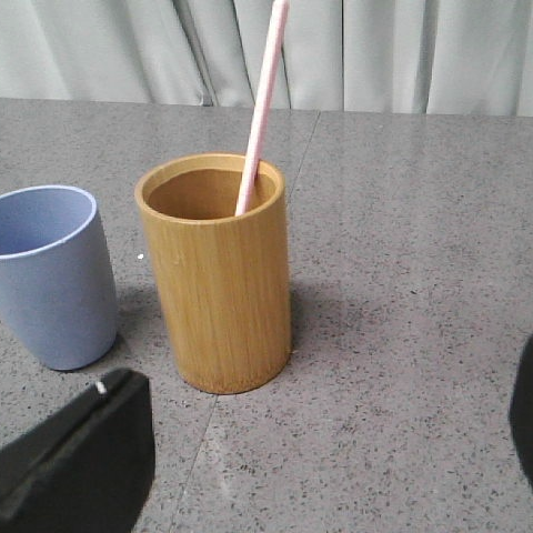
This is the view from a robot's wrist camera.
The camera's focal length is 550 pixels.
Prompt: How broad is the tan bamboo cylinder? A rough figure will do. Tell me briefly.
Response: About 75 millimeters.

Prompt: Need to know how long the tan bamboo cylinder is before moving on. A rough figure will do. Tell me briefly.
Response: 149 millimeters or so.

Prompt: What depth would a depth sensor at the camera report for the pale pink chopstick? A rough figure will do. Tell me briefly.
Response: Maybe 293 millimeters.

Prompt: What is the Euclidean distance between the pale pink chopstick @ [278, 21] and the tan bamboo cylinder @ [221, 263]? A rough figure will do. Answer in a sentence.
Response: My estimate is 133 millimeters.

